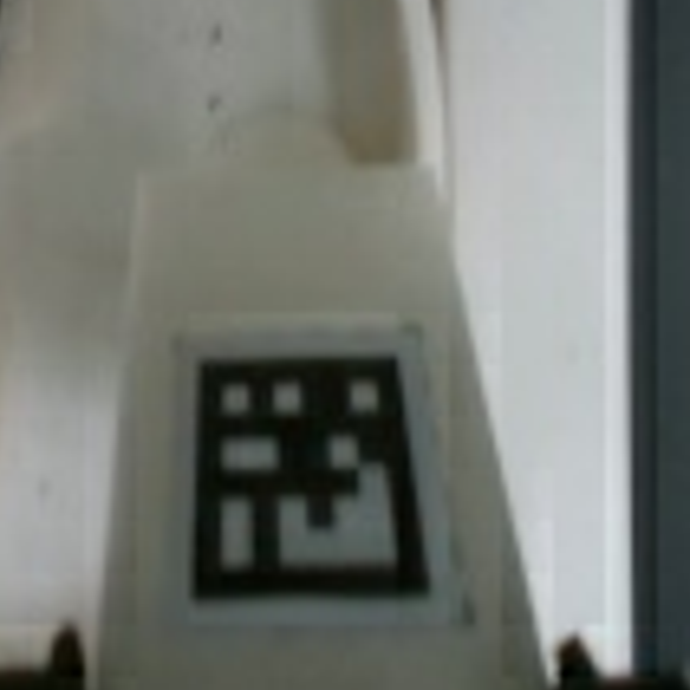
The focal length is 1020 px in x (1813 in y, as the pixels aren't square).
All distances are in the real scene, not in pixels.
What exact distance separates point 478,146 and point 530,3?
0.011 m

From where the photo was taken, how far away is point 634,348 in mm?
159

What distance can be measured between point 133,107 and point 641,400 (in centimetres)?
8.0

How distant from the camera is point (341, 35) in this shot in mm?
135

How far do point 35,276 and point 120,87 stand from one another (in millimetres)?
20

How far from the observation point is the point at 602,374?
0.128 meters

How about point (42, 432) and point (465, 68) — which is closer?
point (465, 68)

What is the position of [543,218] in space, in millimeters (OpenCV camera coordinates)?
(23, -9, 123)

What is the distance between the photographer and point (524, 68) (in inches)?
4.70

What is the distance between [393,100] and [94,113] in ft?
0.143

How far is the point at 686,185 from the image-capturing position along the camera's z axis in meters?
0.154

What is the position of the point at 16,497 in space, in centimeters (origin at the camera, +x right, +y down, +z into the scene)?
(-4.8, 1.3, 15.0)

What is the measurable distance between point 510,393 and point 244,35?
44 millimetres

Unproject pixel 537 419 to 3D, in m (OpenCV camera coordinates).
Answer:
(0.023, 0.005, 0.129)

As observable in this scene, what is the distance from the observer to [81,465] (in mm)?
150

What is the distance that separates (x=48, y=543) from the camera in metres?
0.151

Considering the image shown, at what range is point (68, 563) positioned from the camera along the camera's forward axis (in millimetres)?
152

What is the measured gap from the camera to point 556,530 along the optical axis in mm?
132

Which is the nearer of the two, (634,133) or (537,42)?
(537,42)
